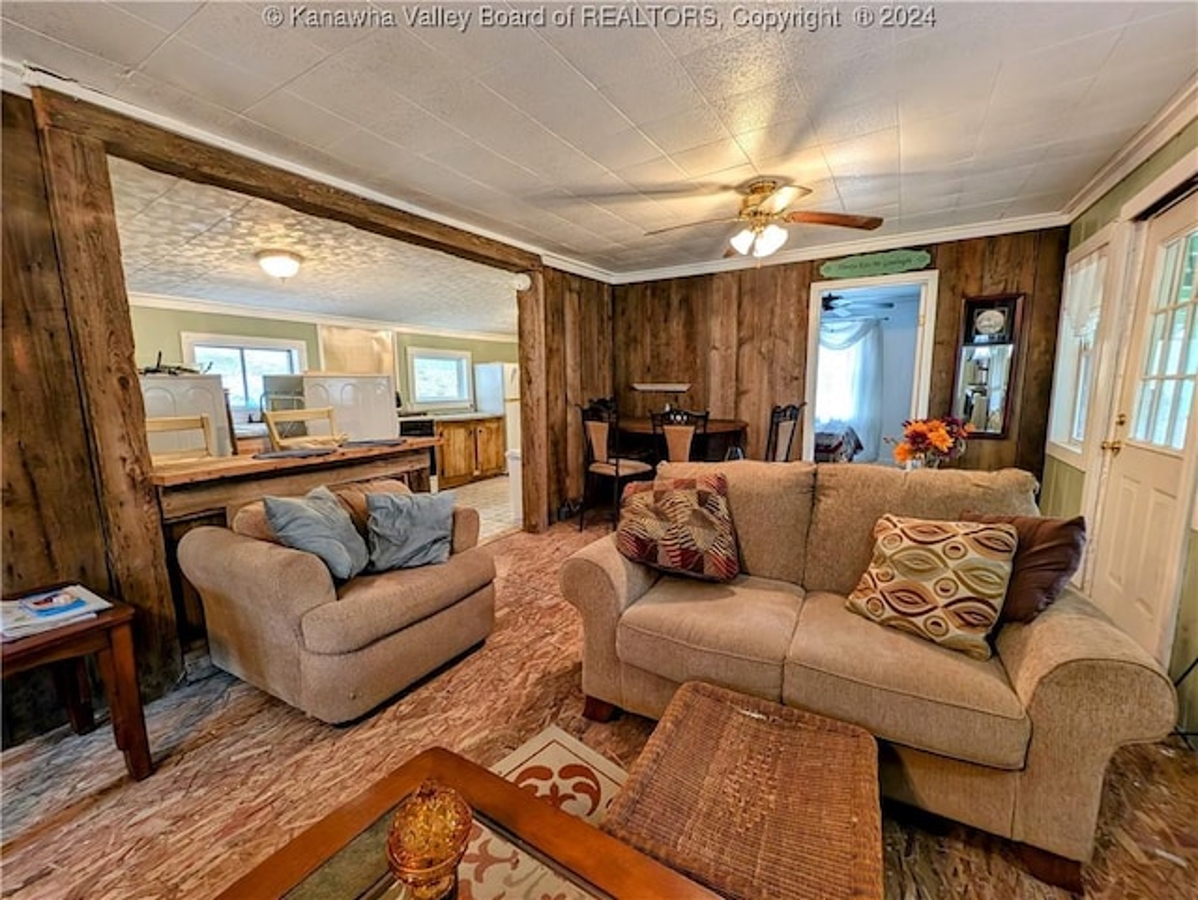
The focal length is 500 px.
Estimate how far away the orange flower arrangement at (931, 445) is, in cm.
222.3
